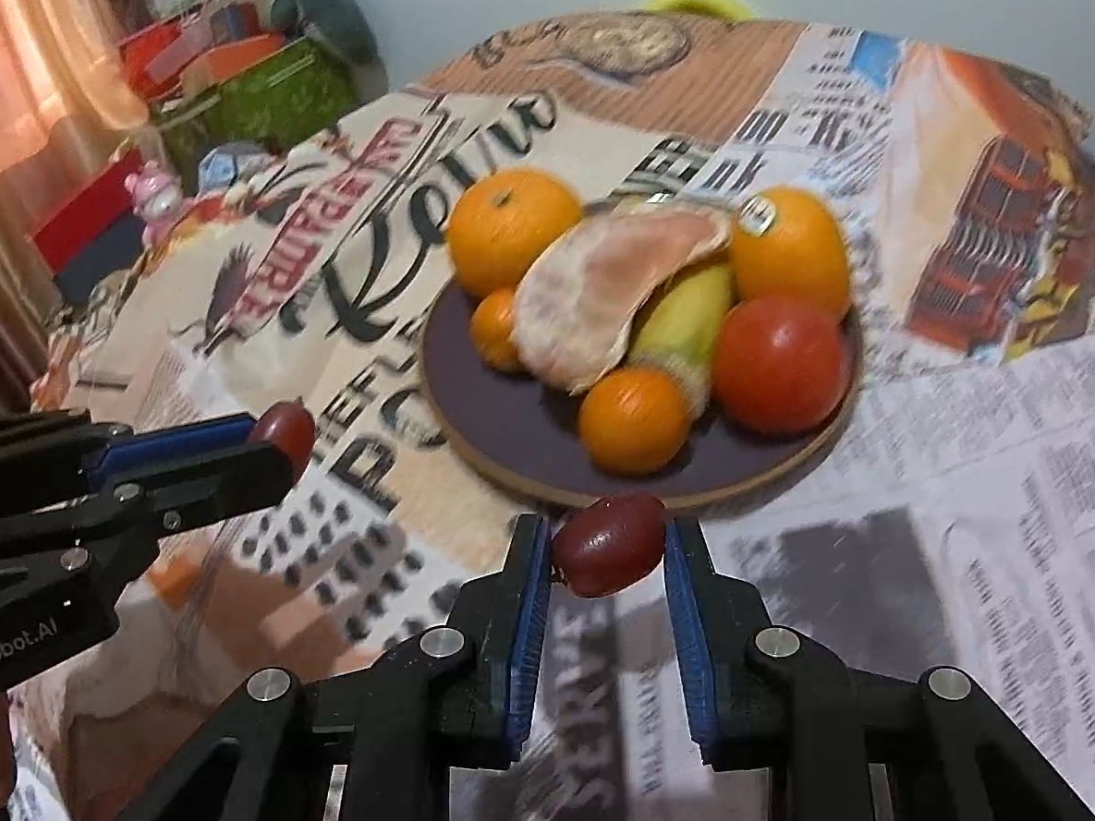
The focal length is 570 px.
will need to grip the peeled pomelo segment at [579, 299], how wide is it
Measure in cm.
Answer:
4.0 centimetres.
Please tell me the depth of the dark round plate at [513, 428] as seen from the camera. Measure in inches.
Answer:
8.7 inches.
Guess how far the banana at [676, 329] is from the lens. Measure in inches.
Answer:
8.3 inches.
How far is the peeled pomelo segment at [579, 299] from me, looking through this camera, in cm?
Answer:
20.2 centimetres.
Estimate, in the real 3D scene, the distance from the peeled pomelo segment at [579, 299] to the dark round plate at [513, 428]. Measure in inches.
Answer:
2.3 inches.
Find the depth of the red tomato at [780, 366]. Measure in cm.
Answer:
18.4 centimetres.
